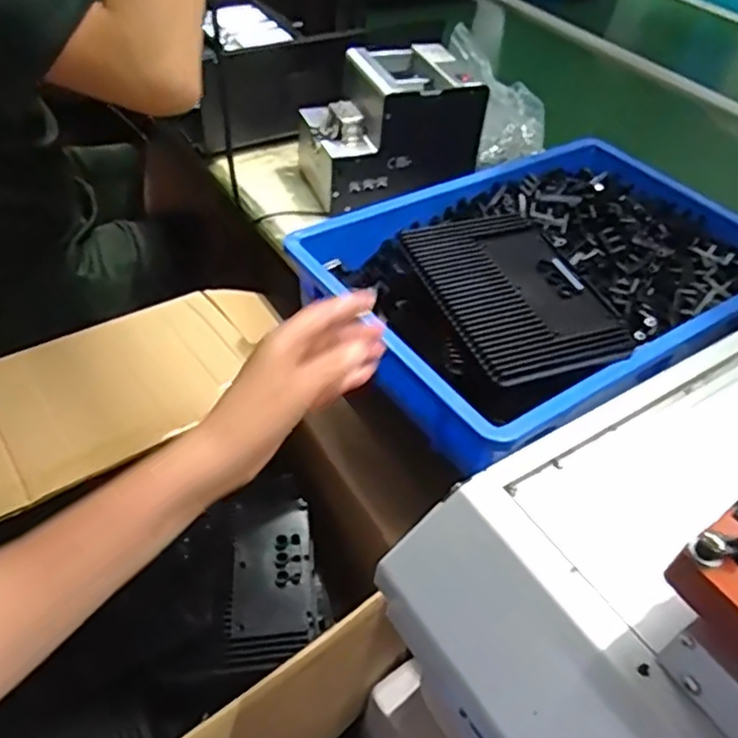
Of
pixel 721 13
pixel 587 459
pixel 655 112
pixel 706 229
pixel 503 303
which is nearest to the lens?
pixel 587 459

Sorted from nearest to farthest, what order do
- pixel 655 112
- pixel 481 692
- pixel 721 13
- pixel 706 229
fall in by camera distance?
pixel 481 692, pixel 706 229, pixel 721 13, pixel 655 112

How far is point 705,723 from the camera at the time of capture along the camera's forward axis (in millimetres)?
273

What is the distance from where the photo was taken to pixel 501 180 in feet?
2.360

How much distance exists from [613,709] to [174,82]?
1.974ft

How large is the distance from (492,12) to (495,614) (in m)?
1.386

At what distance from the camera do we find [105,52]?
0.585 metres

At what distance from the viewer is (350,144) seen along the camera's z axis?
29.35 inches

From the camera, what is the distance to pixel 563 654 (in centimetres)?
30.0

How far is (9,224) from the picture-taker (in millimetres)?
1142

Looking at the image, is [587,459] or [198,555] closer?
[587,459]

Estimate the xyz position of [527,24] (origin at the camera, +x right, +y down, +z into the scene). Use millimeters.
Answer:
(337, -731, 1423)

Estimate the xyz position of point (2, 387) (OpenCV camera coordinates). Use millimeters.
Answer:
(-362, 18, 661)

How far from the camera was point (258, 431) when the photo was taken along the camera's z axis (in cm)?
40.3

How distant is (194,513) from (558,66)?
4.852 feet

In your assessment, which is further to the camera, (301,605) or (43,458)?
(43,458)

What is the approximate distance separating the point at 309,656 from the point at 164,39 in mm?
539

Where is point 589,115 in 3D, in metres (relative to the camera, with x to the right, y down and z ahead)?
(0.555, -0.639, 1.687)

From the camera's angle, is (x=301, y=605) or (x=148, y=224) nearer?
(x=301, y=605)

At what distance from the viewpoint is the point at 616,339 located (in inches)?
20.59

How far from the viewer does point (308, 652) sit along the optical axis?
0.498m

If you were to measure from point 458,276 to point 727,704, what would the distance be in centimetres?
37.1

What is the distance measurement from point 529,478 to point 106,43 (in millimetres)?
515
